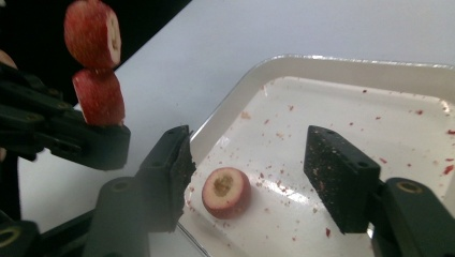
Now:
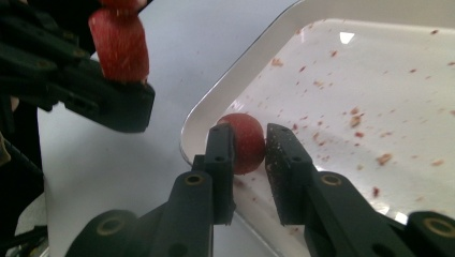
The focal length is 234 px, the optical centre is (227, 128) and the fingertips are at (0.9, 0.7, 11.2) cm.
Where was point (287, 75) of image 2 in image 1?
[254, 127]
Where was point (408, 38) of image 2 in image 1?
[346, 95]
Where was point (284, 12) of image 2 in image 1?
[249, 72]
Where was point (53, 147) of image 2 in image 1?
[35, 199]
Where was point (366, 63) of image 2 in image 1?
[316, 117]
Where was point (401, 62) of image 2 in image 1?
[343, 116]
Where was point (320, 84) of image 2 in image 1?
[281, 135]
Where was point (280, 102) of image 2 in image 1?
[249, 152]
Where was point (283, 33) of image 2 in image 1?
[250, 89]
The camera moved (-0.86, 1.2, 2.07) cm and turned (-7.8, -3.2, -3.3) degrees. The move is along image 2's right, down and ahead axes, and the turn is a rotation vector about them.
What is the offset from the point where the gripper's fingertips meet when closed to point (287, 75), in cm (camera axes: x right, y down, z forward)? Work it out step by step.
Same point in image 1: (254, 127)
Lens distortion: small
With the camera's turn undone = (254, 127) rotated by (7.8, 3.2, 3.3) degrees = (269, 97)
Shift in y = 97 − 75 = 22 px
Pixels from centre = 97 − 128 = -31 px
Depth = (focal length × move down − pixels from centre × move ahead) ÷ shift = (234 × 1.2 − (-31) × 2.07) ÷ 22 = (280.8 − (-64.17)) ÷ 22 = 344.97 ÷ 22 = 15.7 cm
Right of the camera = (x − centre x) × depth ÷ focal length = (287 − 227) × 15.7 ÷ 234 = 4.0 cm
Down from the camera = (y − centre y) × depth ÷ focal length = (75 − 128) × 15.7 ÷ 234 = -3.6 cm
From the fingertips = (right, down, depth) − fingertips = (4.0, -3.6, 15.7) − (0.9, 0.7, 11.2) = (3.1, -4.3, 4.5) cm
Would closing now pinch that exact spot? no
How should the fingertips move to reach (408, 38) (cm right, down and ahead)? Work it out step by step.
Same point in image 1: (346, 95)
Lens distortion: small
With the camera's turn undone = (346, 95) rotated by (7.8, 3.2, 3.3) degrees = (369, 68)
Shift in x = 369 − 408 = -39 px
Pixels from centre = 369 − 227 = 142 px
Depth = (focal length × move right − pixels from centre × move ahead) ÷ shift = (234 × (-0.86) − 142 × 2.07) ÷ (-39) = (-201.24 − 293.94) ÷ (-39) = -495.18 ÷ (-39) = 12.7 cm
Right of the camera = (x − centre x) × depth ÷ focal length = (408 − 227) × 12.7 ÷ 234 = 9.8 cm
Down from the camera = (y − centre y) × depth ÷ focal length = (38 − 128) × 12.7 ÷ 234 = -4.9 cm
From the fingertips = (right, down, depth) − fingertips = (9.8, -4.9, 12.7) − (0.9, 0.7, 11.2) = (8.9, -5.6, 1.5) cm
Would closing now pinch that exact spot? no
